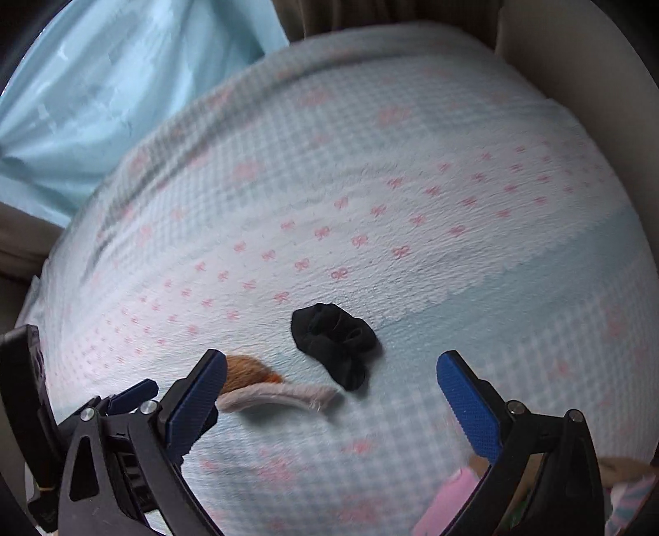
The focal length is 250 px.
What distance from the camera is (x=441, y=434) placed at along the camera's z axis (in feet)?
0.598

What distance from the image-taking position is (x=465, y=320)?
202mm

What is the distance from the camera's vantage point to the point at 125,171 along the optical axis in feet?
1.140

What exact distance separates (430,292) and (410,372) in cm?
7.3

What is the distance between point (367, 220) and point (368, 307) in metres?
0.087

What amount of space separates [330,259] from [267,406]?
161mm

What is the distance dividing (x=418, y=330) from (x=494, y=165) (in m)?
0.212

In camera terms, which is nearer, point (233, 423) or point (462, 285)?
point (462, 285)

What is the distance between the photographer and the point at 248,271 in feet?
0.872

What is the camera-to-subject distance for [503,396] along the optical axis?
175 millimetres

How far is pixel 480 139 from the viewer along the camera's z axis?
0.236 metres

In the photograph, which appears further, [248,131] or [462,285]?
[248,131]

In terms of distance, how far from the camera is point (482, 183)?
0.736 ft

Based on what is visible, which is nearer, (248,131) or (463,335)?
(463,335)

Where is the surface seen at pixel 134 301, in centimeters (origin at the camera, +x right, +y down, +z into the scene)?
(-30.0, 3.0, 30.4)

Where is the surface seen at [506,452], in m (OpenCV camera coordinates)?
(0.051, 0.049, 0.046)

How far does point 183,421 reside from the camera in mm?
69

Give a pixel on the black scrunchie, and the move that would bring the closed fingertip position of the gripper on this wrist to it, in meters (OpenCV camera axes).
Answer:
(335, 343), offset (0.004, 0.013, 0.070)
